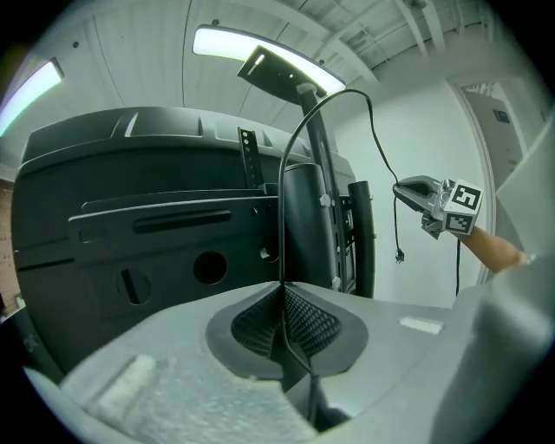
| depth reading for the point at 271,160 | 27.0cm |
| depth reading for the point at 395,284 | 103.0cm |
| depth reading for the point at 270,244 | 14.8cm |
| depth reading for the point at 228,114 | 137.8cm |
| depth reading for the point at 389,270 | 108.6cm |
